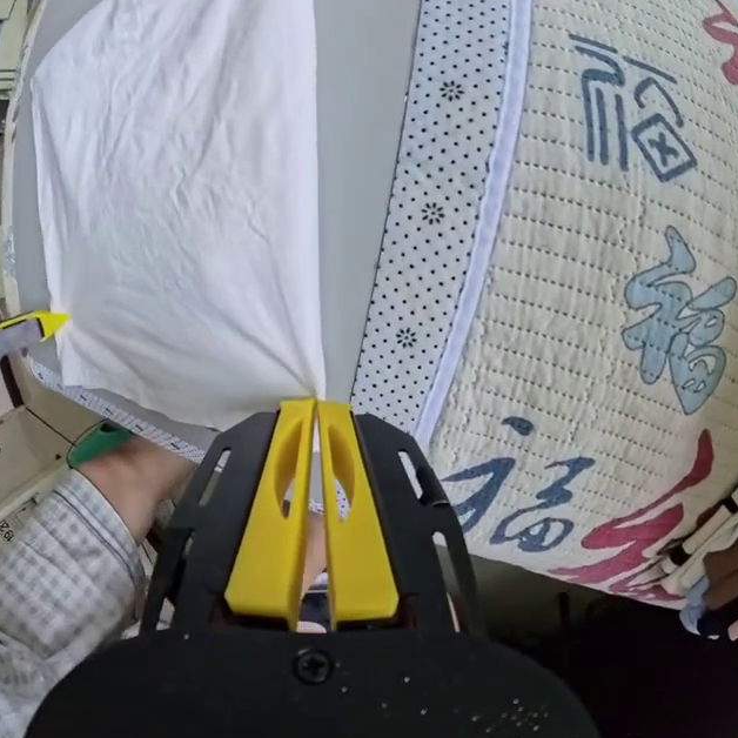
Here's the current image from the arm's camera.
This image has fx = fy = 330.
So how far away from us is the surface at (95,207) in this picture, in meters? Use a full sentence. The estimated depth of the surface at (95,207) from the camera is 0.206 meters.
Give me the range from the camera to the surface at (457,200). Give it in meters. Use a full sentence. In camera coordinates, the surface at (457,200) has a depth of 0.158 meters.
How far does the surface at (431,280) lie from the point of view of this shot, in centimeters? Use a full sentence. Measured from the camera, the surface at (431,280) is 17.6 centimeters away.
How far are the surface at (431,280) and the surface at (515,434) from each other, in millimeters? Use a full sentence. The surface at (515,434) lies at a distance from the surface at (431,280) of about 113 millimeters.
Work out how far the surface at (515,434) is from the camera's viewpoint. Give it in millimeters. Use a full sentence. From where the picture was taken, the surface at (515,434) is about 208 millimeters away.
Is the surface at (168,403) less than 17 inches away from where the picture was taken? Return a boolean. true
